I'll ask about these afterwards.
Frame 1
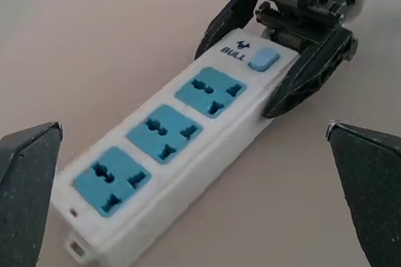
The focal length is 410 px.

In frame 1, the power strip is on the left.
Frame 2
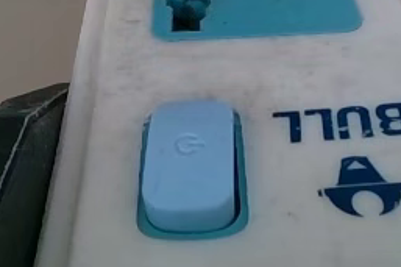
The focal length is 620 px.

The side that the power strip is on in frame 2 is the right.
